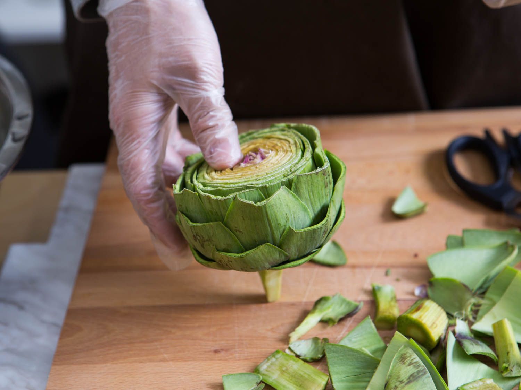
Identify whichever of the artichoke at [262, 202] and the trimmed leaf scrap at [326, 313] lies farther from the camera. Answer in a sentence.
The trimmed leaf scrap is the more distant one.

How wide should I open the fingers to get around the cut stem piece with yellow core at [423, 323]? Tell me briefly.
About 29mm across.

How far do you reckon the cut stem piece with yellow core at [423, 323] is from the artichoke at [262, 202]? Answer in a sentence.
I get 128mm.

